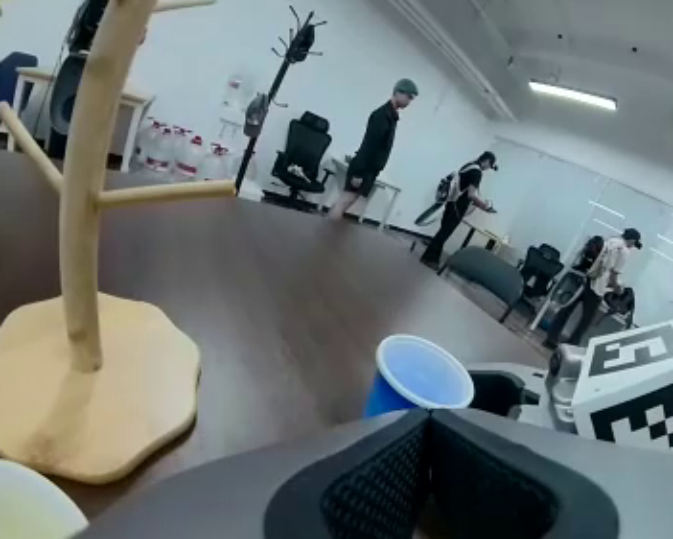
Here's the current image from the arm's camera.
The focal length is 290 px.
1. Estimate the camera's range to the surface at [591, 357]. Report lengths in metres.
The camera sees the surface at [591, 357] at a depth of 0.11 metres.
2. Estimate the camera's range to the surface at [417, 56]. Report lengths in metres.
The camera sees the surface at [417, 56] at a depth of 3.08 metres.
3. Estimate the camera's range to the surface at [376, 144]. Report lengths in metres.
The camera sees the surface at [376, 144] at a depth of 2.20 metres.
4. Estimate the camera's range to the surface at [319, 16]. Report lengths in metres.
The camera sees the surface at [319, 16] at a depth of 2.46 metres.
